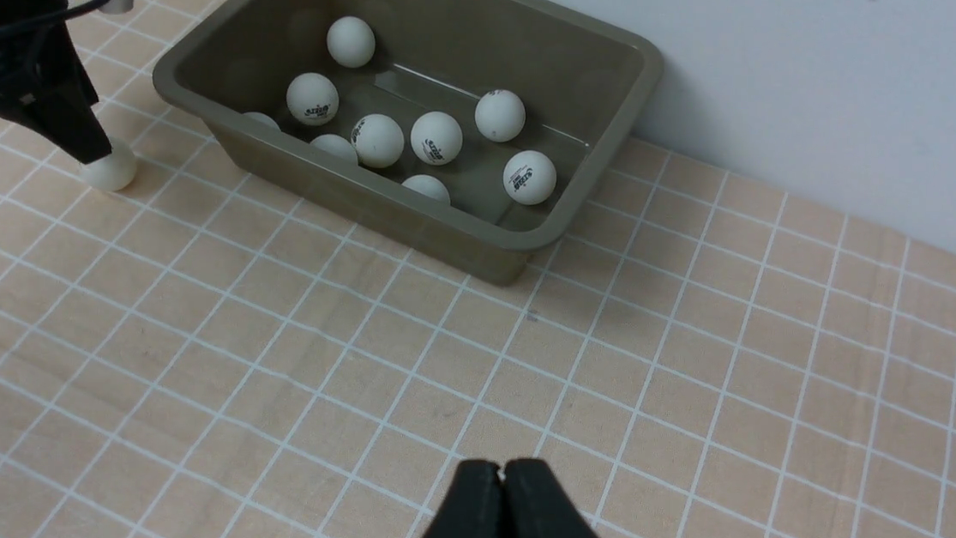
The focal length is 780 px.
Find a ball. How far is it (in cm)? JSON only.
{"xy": [435, 132], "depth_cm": 58.3}
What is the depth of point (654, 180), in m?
0.618
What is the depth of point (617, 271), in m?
0.567
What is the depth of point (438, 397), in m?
0.503
